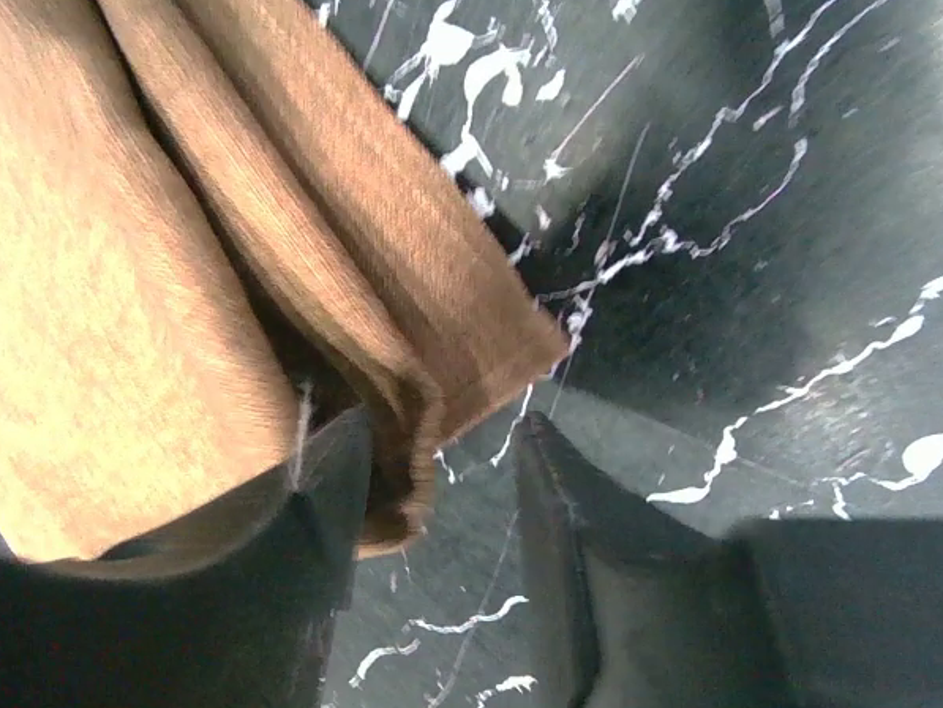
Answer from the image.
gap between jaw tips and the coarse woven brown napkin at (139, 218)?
99 mm.
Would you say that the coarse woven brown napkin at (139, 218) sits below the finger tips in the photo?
No.
